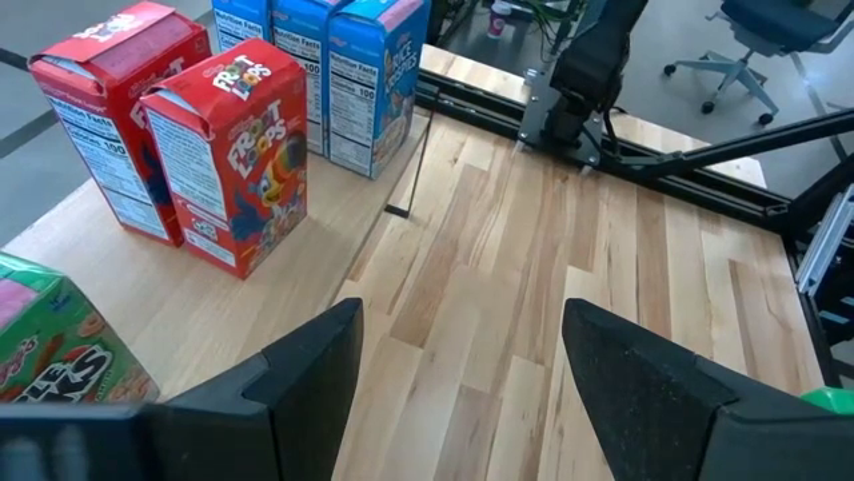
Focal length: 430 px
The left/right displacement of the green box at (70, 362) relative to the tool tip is 5.6 inches to the left.
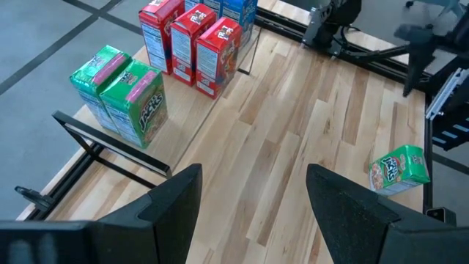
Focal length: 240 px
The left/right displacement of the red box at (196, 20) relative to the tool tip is 2.9 inches to the left.
